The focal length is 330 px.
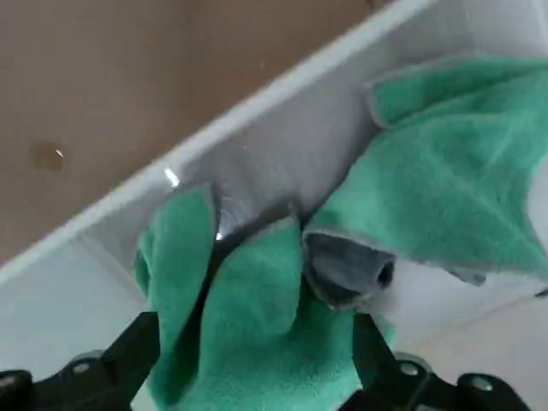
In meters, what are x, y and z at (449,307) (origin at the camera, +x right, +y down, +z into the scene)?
(0.129, 0.072, 0.243)

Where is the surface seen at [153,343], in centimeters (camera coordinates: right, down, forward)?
(-5.0, 5.5, 13.6)

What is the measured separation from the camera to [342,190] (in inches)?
6.75

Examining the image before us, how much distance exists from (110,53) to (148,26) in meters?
0.025

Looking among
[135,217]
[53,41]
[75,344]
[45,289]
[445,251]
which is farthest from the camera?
[75,344]

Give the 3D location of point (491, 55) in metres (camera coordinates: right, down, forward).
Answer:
(0.112, -0.081, 0.171)

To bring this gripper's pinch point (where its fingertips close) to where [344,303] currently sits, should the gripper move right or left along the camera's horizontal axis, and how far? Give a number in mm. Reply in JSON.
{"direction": "right", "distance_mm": 50}

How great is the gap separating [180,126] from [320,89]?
80mm

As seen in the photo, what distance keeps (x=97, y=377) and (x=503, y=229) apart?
0.499 feet

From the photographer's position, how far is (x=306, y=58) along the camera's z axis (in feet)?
0.558

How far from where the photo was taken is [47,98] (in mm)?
177

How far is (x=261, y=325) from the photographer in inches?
7.06

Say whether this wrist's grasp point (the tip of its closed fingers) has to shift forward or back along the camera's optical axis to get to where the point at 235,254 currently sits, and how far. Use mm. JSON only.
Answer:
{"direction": "forward", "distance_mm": 41}

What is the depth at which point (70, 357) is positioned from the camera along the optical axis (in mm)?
270

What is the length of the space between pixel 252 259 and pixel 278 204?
0.131ft

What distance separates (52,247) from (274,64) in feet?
0.611

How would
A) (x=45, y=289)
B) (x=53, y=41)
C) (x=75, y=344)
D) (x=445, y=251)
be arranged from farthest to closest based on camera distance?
1. (x=75, y=344)
2. (x=45, y=289)
3. (x=53, y=41)
4. (x=445, y=251)

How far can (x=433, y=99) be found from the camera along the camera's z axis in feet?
0.560

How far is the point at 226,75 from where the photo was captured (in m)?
0.173

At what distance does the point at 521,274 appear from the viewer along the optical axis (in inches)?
4.96

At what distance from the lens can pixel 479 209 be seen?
138 millimetres

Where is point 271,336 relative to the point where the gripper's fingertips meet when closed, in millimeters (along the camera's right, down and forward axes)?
(6, 18, 23)

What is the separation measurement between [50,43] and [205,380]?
0.611 feet

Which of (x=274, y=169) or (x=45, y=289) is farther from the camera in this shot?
(x=45, y=289)

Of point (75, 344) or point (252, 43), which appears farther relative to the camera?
point (75, 344)

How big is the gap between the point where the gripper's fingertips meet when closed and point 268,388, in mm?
40

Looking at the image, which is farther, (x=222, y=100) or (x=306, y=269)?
(x=306, y=269)
